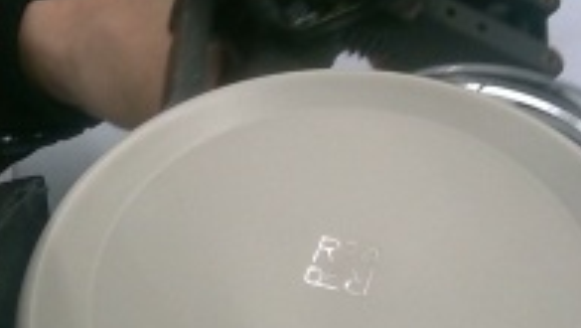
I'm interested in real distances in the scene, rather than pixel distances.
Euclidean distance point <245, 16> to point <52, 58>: 10.7 cm
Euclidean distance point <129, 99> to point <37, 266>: 15.3 cm
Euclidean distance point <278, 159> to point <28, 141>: 20.1 cm
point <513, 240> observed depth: 7.9 cm
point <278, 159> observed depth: 8.7 cm
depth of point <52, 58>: 23.8 cm
